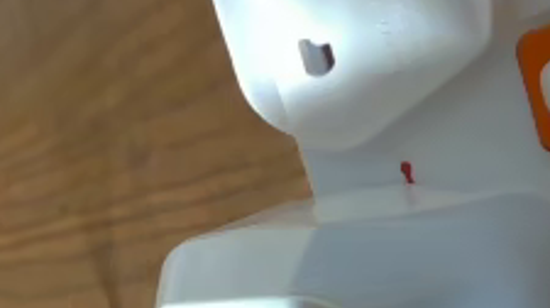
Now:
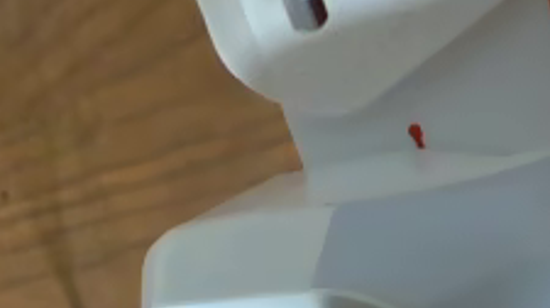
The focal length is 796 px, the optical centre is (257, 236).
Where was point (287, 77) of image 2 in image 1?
[299, 113]
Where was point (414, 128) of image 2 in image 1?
[405, 165]
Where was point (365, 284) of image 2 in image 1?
[330, 293]
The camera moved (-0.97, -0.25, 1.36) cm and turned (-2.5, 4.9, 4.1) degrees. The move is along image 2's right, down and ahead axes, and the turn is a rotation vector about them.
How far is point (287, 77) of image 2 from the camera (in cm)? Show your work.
Same point in image 1: (299, 113)
Lens distortion: small
Without the rotation = (299, 113) rotated by (2.5, -4.9, -4.1) degrees = (221, 77)
Disparity in x = 221 − 287 = -66 px
Pixels from centre = 221 − 257 = -36 px
Depth = (focal length × move right − pixels from centre × move ahead) ÷ disparity = (796 × (-0.97) − (-36) × 1.36) ÷ (-66) = (-772.12 − (-48.96)) ÷ (-66) = -723.16 ÷ (-66) = 11.0 cm
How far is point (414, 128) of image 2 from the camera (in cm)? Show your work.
Same point in image 1: (405, 165)
Lens distortion: small
Without the rotation = (405, 165) rotated by (2.5, -4.9, -4.1) degrees = (329, 123)
Disparity in x = 329 − 414 = -85 px
Pixels from centre = 329 − 257 = 72 px
Depth = (focal length × move right − pixels from centre × move ahead) ÷ disparity = (796 × (-0.97) − 72 × 1.36) ÷ (-85) = (-772.12 − 97.92) ÷ (-85) = -870.04 ÷ (-85) = 10.2 cm
